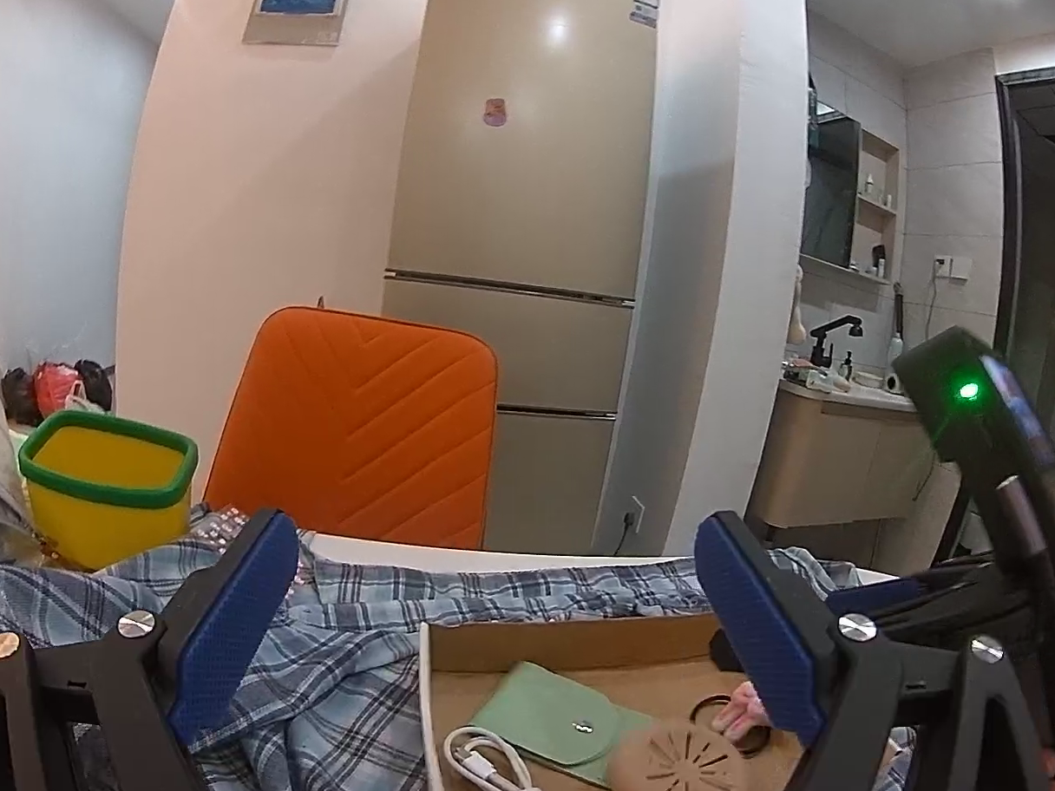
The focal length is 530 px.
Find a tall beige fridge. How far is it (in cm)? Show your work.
Position in the image: (526, 140)
Opposite edges: (393, 228), (639, 260)
Apparent size = √((639 - 393)² + (260 - 228)²) = 248 px
Real size ≈ 51.2 cm
Distance from the camera = focal length · real size / apparent size = 530 · 51.2 / 248 = 109.4 cm
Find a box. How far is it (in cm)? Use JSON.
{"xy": [651, 665], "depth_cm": 32.3}
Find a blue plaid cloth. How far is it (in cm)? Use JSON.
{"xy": [313, 767], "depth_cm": 19.2}
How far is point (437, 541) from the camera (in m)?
0.601
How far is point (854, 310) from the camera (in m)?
1.749
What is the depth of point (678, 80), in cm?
145.3
